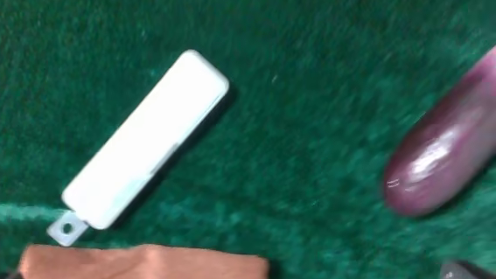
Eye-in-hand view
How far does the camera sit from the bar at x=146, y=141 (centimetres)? 33.2cm
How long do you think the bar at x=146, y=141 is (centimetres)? 14.9cm
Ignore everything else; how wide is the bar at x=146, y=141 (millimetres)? 36mm
